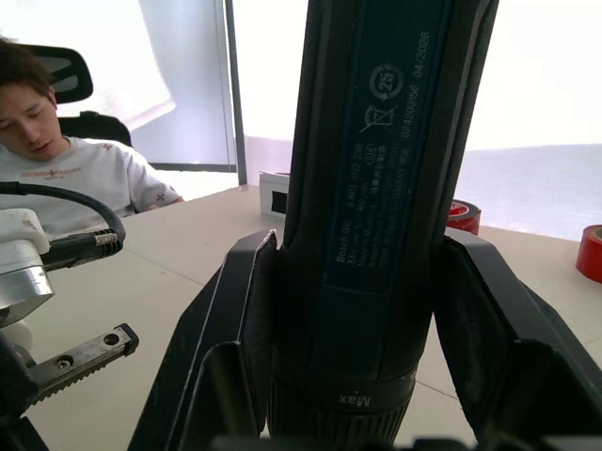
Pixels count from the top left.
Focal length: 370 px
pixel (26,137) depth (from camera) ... 0.842 m
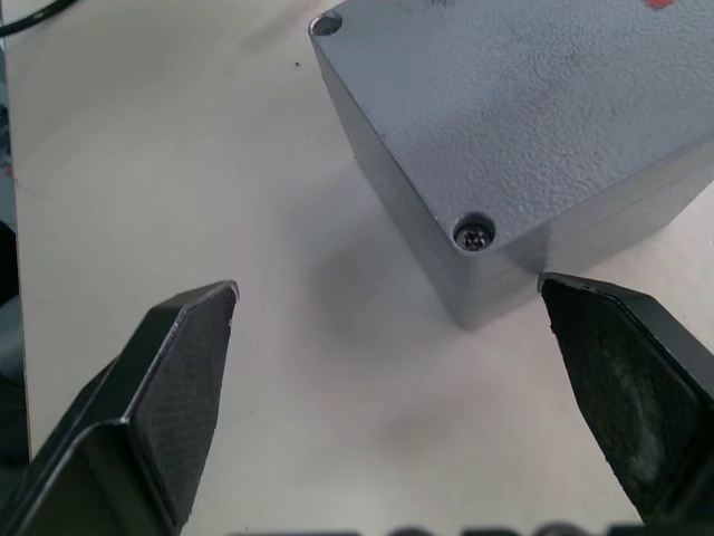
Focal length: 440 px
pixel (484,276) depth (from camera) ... 0.094 m
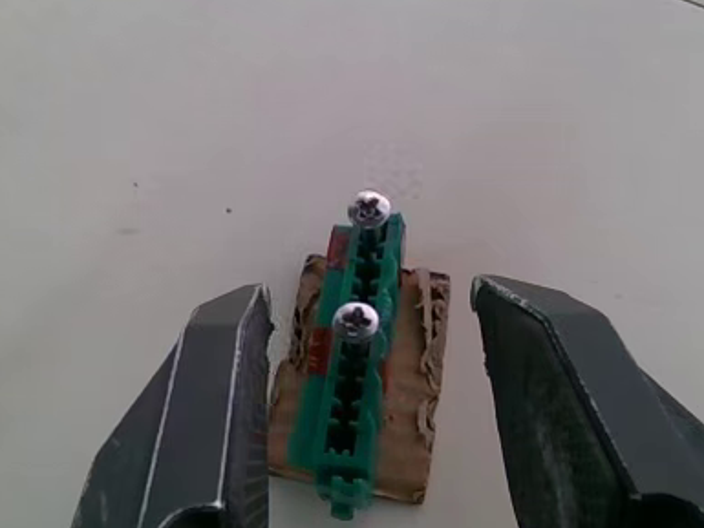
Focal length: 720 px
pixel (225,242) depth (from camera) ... 0.145 m
